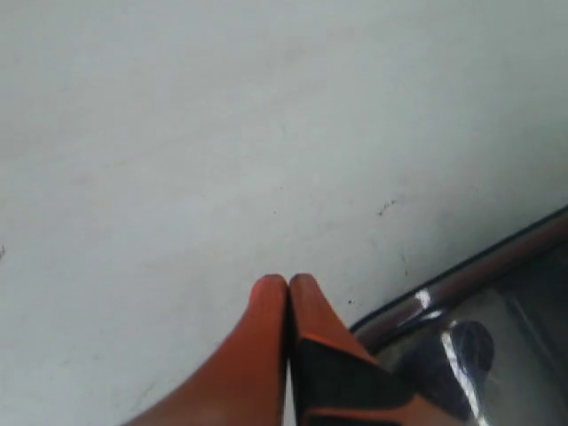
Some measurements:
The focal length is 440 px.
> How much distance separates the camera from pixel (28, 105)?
24.0 centimeters
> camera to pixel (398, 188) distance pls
23.4 centimeters
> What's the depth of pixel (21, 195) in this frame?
22.6 centimeters
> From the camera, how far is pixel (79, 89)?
24.4 centimeters
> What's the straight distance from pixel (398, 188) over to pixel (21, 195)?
19.6 centimeters
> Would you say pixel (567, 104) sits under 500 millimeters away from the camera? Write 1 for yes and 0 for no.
1
